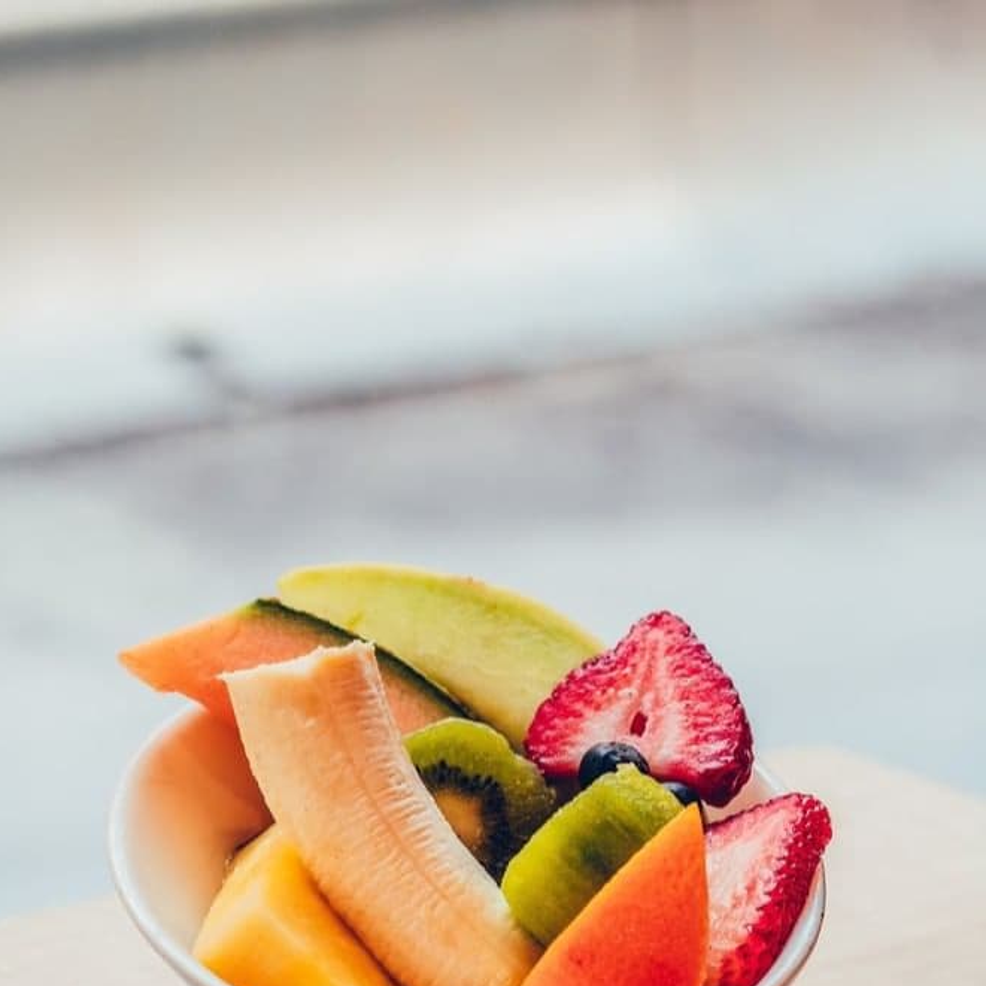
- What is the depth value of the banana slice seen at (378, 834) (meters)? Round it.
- 0.74 meters
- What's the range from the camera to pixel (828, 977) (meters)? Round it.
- 0.86 meters
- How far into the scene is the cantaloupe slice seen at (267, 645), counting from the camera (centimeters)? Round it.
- 79 centimeters
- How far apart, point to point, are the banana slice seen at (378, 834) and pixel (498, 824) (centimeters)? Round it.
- 4 centimeters
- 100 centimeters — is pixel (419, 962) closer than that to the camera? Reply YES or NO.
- YES
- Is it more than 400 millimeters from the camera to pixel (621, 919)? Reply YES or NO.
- YES
